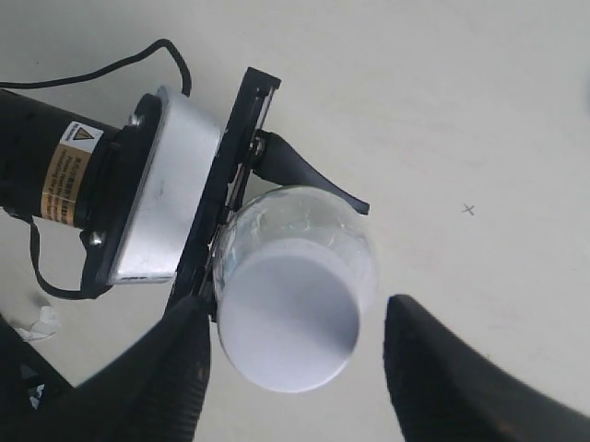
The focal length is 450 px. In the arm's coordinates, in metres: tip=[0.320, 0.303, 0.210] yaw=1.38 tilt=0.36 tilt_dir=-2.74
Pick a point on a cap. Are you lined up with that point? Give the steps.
Cap: pixel (290, 318)
Spot straight below the gripper: (301, 328)
Offset right in the image: about -0.003 m
Offset up in the image: about 0.003 m
Image right, in the arm's axes = (cos(yaw), sin(yaw)) = (cos(1.38), sin(1.38)) = (0.190, 0.982)
Image up, in the arm's axes = (-sin(yaw), cos(yaw)) = (-0.982, 0.190)
Move = offset right * image right + offset up * image up = -0.003 * (0.190, 0.982) + 0.003 * (-0.982, 0.190) = (-0.004, -0.002) m
Goal = tip + move = (0.320, 0.303) + (-0.004, -0.002) = (0.316, 0.301) m
Length of the move = sqrt((-0.004)^2 + (-0.002)^2) = 0.004 m
Lined up (within 0.02 m)? 0.004 < 0.02, so yes
